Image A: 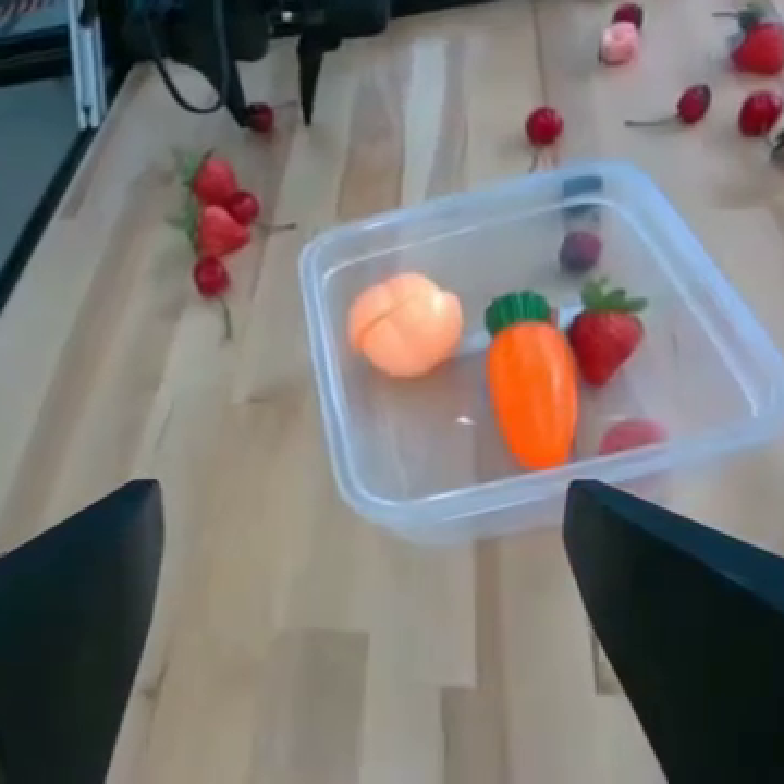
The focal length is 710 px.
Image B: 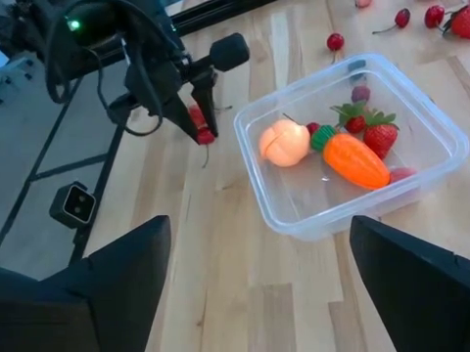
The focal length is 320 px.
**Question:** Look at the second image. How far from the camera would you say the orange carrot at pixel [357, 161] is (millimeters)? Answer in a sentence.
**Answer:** The range from the camera to the orange carrot at pixel [357, 161] is 299 mm.

